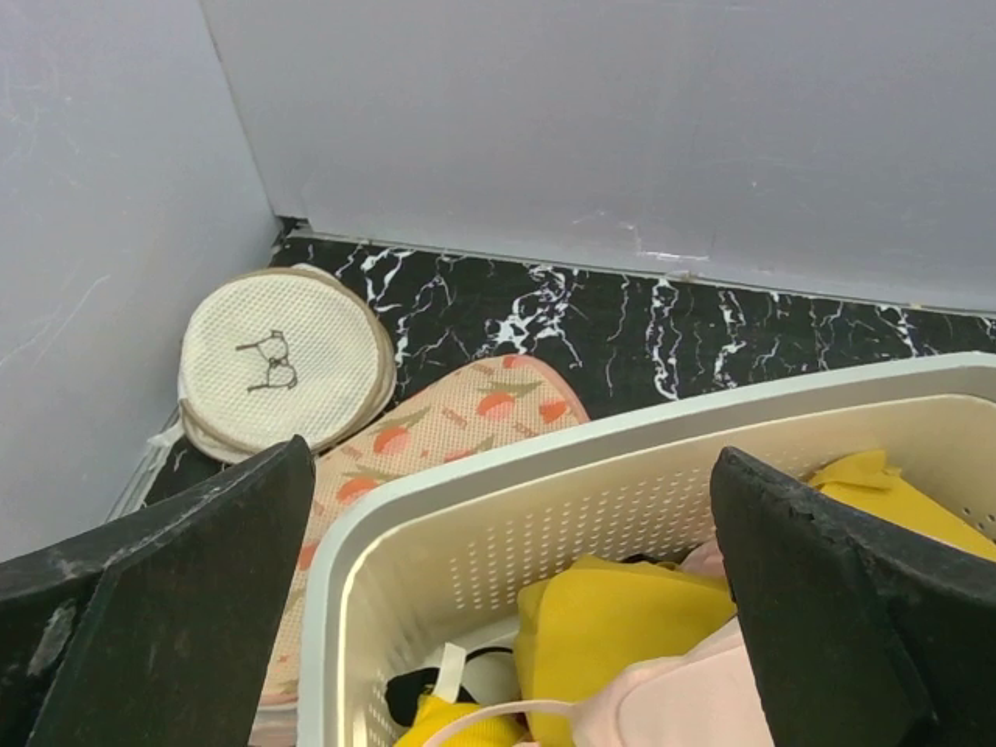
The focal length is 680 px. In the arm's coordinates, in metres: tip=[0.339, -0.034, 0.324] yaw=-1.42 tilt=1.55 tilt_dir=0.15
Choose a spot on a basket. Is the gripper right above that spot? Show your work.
Basket: at (646, 433)
Going straight down, the gripper lands at: (503, 702)
Offset right in the picture: about 0.063 m
Offset up in the picture: about 0.097 m
Picture right, in the arm's axes = (cos(yaw), sin(yaw)) = (cos(-1.42), sin(-1.42)) = (0.150, -0.989)
Picture up, in the arm's axes = (-sin(yaw), cos(yaw)) = (0.989, 0.150)
Move = offset right * picture right + offset up * picture up = 0.063 * (0.150, -0.989) + 0.097 * (0.989, 0.150) = (0.105, -0.048) m
Goal = tip + move = (0.339, -0.034) + (0.105, -0.048) = (0.444, -0.082) m
Length of the move = sqrt(0.105^2 + (-0.048)^2) = 0.115 m
Lined up (within 0.02 m)? 0.115 >= 0.02, so no
